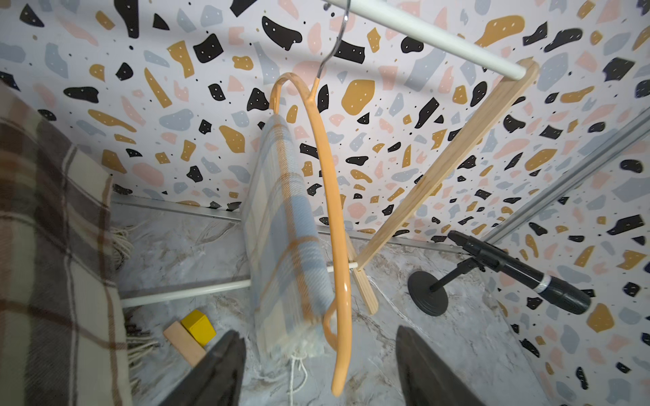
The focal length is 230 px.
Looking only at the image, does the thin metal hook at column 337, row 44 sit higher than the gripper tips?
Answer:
Yes.
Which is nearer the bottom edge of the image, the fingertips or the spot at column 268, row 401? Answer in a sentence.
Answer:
The spot at column 268, row 401 is nearer the bottom of the image than the fingertips.
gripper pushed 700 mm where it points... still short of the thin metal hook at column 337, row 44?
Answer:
no
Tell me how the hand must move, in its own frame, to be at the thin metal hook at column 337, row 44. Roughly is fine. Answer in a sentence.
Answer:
Using the gripper's own axes, the move from the fingertips to the thin metal hook at column 337, row 44 is 23 mm right, 138 mm up and 314 mm forward.
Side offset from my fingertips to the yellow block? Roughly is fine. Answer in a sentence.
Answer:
The off-center distance of the yellow block from the gripper centerline is 202 mm left.
